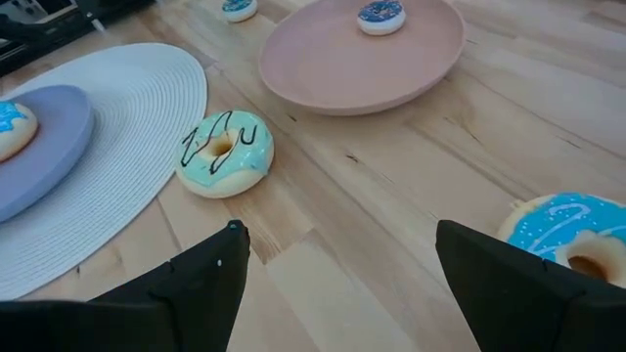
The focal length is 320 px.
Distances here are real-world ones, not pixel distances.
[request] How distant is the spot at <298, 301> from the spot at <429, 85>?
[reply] Approximately 18.5 cm
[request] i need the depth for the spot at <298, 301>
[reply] Approximately 19.2 cm
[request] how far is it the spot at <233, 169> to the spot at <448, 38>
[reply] Approximately 22.4 cm
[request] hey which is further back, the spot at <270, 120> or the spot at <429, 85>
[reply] The spot at <270, 120>
